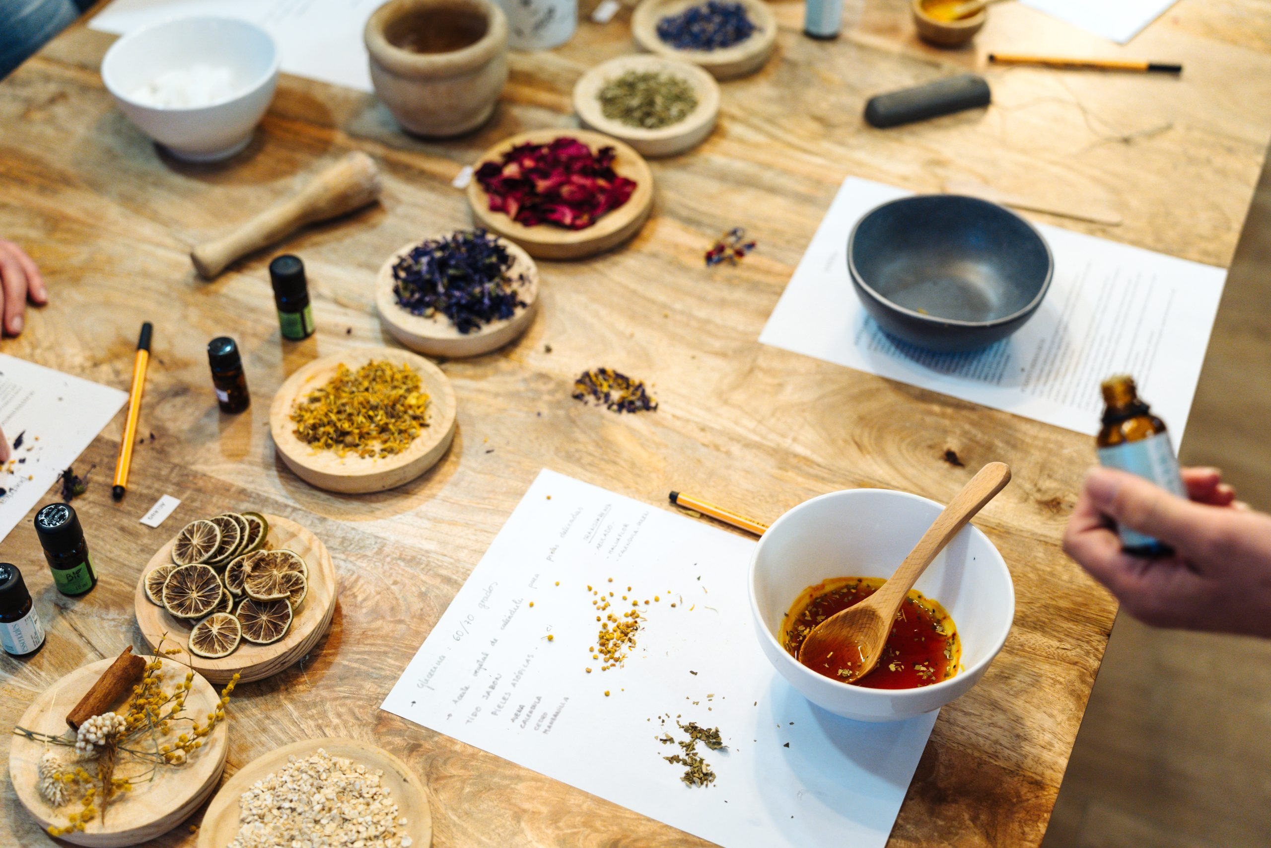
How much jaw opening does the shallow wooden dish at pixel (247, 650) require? 0.109 meters
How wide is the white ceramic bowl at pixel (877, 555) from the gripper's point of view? 0.146 meters
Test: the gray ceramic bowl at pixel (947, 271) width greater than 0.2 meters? no
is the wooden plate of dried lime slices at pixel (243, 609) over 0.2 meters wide no
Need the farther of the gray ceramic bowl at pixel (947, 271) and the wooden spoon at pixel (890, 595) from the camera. the gray ceramic bowl
